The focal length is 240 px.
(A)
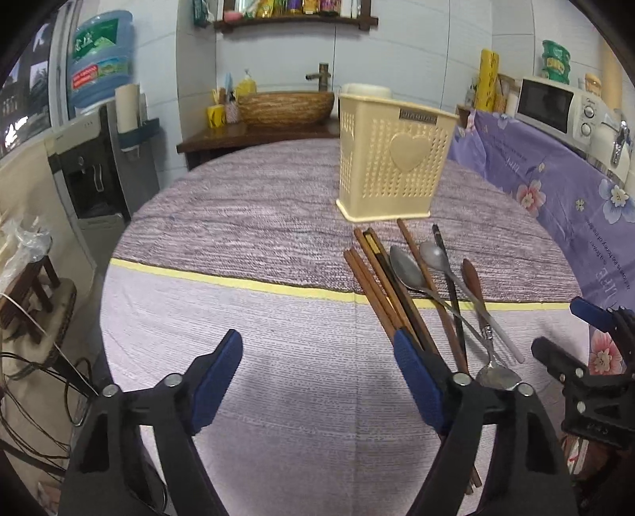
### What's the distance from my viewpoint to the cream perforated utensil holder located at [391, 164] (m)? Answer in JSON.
{"value_m": 0.257}

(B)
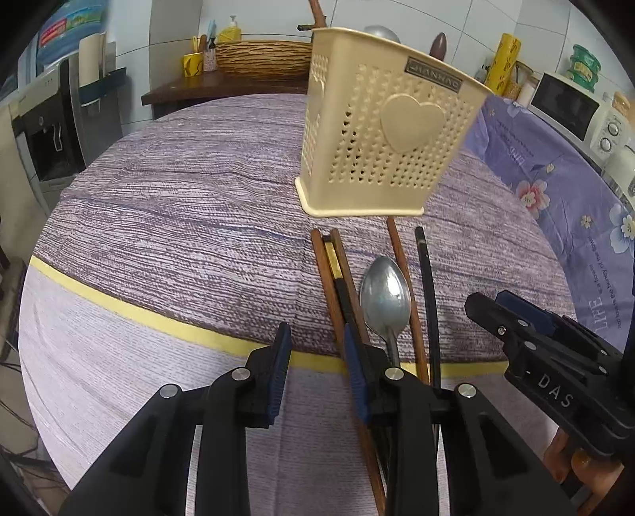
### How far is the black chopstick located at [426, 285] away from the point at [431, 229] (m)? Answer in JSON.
{"value_m": 0.079}

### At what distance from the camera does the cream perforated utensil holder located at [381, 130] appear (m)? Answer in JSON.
{"value_m": 0.152}

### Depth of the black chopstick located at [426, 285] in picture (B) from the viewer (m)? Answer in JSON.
{"value_m": 0.181}

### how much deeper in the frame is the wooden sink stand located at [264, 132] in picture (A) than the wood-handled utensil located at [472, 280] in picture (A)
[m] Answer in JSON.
{"value_m": 0.519}

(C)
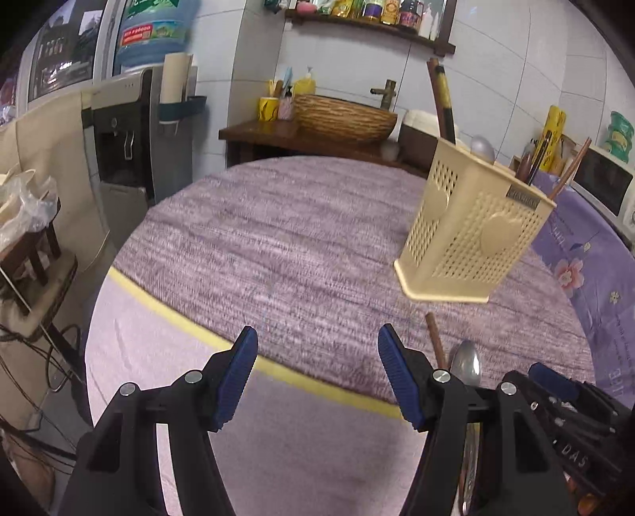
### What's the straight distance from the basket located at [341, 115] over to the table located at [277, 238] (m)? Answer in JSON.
{"value_m": 0.575}

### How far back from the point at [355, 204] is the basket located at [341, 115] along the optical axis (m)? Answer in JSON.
{"value_m": 0.263}

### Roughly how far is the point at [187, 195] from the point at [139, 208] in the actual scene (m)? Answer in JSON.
{"value_m": 0.571}

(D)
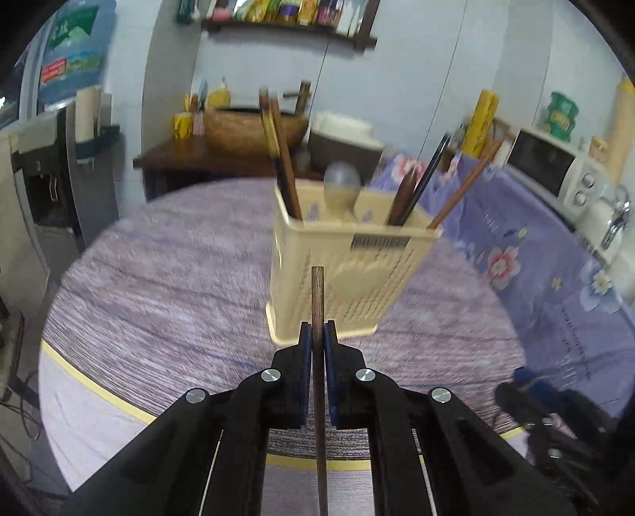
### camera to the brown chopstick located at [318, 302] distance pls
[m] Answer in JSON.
{"value_m": 0.126}

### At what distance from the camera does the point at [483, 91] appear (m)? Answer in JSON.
{"value_m": 0.691}

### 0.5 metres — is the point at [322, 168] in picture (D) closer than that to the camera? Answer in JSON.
{"value": false}

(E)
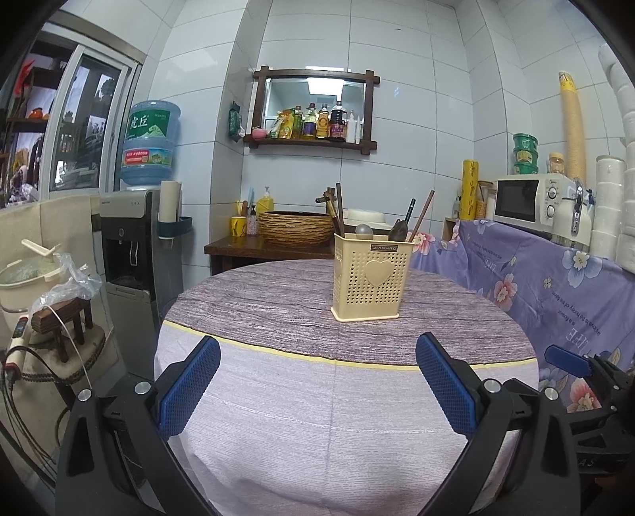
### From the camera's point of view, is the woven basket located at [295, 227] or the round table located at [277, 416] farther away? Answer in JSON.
{"value": "woven basket"}

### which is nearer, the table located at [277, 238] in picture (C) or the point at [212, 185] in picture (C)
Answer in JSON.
{"value": "table located at [277, 238] in picture (C)"}

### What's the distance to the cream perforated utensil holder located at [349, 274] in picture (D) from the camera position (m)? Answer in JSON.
{"value_m": 0.199}

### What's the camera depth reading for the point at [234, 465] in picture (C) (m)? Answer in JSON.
{"value_m": 0.105}

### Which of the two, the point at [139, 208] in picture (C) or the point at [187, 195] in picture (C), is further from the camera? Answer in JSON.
{"value": "point at [139, 208] in picture (C)"}

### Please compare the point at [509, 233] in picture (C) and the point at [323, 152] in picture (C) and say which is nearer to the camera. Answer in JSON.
{"value": "point at [509, 233] in picture (C)"}

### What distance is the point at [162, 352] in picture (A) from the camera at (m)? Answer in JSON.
{"value_m": 0.159}

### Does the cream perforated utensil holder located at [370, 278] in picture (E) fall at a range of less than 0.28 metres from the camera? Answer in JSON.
{"value": false}

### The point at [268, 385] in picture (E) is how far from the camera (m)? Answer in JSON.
{"value_m": 0.268}

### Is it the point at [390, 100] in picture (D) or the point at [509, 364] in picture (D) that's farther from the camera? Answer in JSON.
{"value": "point at [390, 100] in picture (D)"}

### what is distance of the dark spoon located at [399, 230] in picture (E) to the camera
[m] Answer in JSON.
{"value_m": 0.449}

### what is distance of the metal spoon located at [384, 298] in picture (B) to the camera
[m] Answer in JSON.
{"value_m": 0.150}

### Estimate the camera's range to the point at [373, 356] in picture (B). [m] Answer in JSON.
{"value_m": 0.088}

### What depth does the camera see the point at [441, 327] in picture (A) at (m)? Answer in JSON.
{"value_m": 0.188}

